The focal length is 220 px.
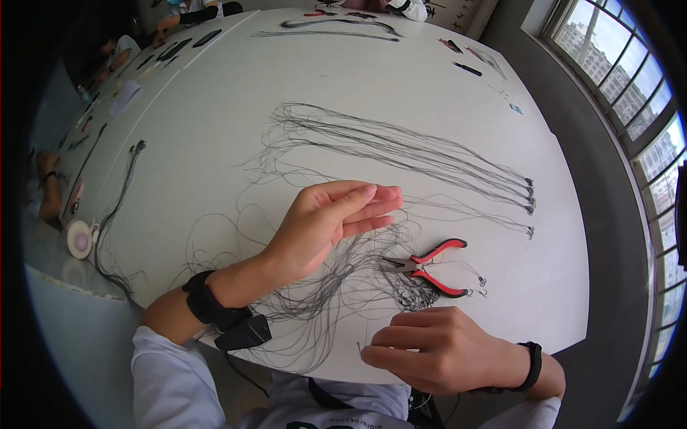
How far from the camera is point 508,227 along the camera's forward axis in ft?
1.004

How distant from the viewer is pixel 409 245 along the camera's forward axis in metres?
0.276

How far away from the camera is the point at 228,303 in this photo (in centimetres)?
16.9

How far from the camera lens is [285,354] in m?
0.212

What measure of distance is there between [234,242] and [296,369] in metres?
0.176

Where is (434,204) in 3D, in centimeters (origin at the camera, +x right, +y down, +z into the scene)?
(10.9, -1.8, 30.2)

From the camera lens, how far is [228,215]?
0.265m

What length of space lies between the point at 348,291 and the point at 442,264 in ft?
0.419

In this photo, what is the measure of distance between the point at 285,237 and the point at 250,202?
0.140 meters

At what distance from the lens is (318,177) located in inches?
11.52

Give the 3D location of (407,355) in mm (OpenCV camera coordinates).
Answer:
(33, 92, 122)

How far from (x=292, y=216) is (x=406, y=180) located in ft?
0.611

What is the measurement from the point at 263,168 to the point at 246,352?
0.250 meters

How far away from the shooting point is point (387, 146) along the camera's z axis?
0.329 metres

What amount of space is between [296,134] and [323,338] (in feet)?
0.952

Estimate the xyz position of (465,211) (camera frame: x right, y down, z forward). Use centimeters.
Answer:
(16.2, -0.9, 30.5)

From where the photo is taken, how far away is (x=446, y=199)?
1.010ft

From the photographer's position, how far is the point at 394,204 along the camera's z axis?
221mm
